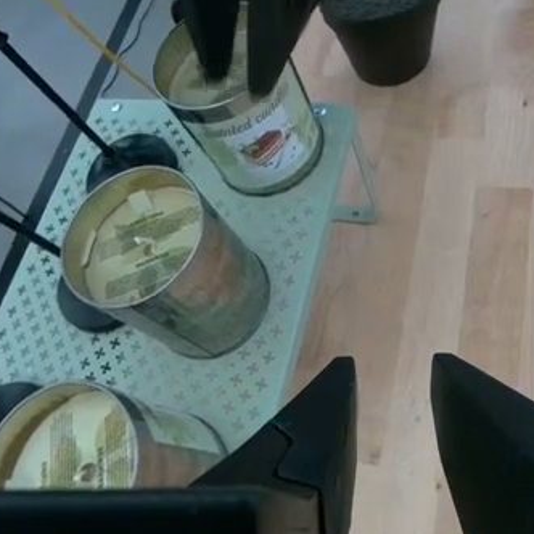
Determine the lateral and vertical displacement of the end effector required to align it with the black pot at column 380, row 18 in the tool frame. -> Right by 2.2cm, up by 11.5cm.
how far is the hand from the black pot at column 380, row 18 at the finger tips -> About 40.7cm.
